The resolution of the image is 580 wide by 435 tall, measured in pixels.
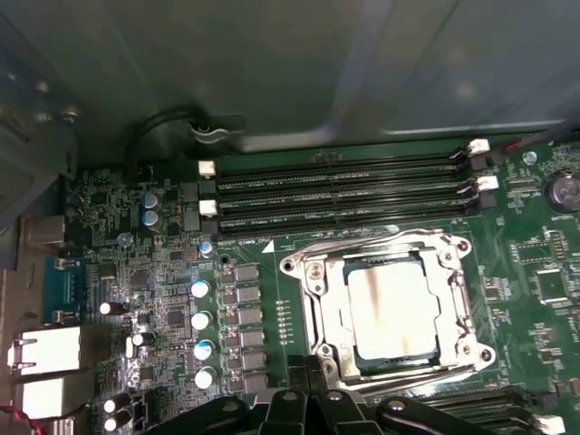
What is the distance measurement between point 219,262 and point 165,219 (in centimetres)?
3.7

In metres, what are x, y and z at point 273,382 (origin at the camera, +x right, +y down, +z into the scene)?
(-0.008, 0.077, 0.170)

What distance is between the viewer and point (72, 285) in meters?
0.17

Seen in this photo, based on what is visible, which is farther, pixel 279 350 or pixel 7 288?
pixel 279 350

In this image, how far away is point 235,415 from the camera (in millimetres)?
97

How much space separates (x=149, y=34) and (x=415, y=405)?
0.458 feet

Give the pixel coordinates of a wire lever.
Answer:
[377,242]

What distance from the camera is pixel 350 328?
0.566ft

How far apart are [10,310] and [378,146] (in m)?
0.19

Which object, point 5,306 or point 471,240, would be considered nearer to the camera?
point 5,306

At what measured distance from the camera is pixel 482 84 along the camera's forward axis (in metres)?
0.16

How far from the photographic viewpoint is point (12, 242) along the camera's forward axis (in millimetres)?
147

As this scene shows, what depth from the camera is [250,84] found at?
0.14m

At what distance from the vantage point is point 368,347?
0.17 m

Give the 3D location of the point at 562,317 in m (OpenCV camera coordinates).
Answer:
(0.143, 0.050, 0.186)

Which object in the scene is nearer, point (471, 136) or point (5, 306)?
point (5, 306)

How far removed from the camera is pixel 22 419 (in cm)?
13.9

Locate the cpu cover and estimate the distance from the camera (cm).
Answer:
(315, 298), 17.6 cm

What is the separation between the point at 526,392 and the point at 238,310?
0.459ft
